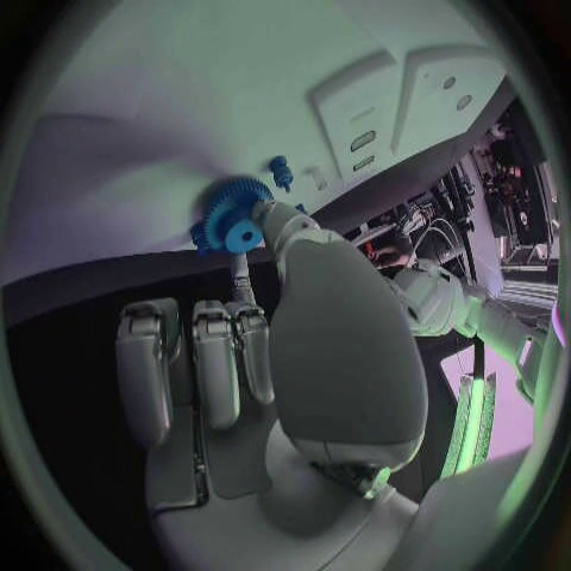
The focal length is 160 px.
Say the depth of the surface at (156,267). 163 millimetres
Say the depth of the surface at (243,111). 62 millimetres
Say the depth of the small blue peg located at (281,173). 106 millimetres
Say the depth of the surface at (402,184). 270 millimetres
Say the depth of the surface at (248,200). 127 millimetres
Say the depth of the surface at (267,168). 112 millimetres
